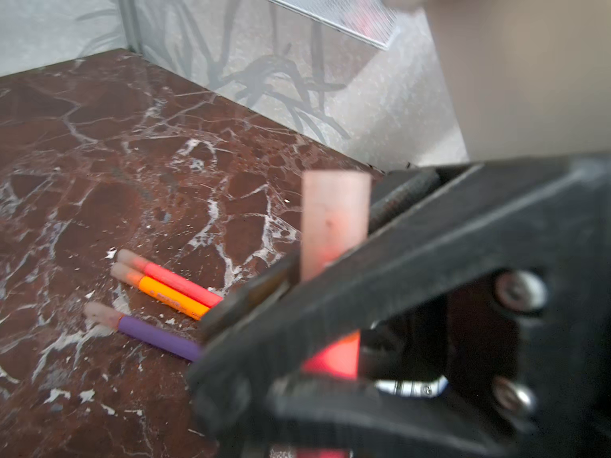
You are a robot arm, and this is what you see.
Imagine arms parked at each side of the frame. Which arm, left or right, would need to stretch more to reach the orange plastic marker pen at (167, 295)? right
Measuring sideways from the translucent pinkish pen cap at (98, 312), which edge of the frame, right or left, could a ruler reach only in the longest distance? right
Compared with panning left, does panning the camera right carry more or less chance of the translucent pinkish pen cap at (98, 312) blocking the middle of the view? less
Which side of the image centre is crowded by the orange plastic marker pen at (167, 295), right or left? left
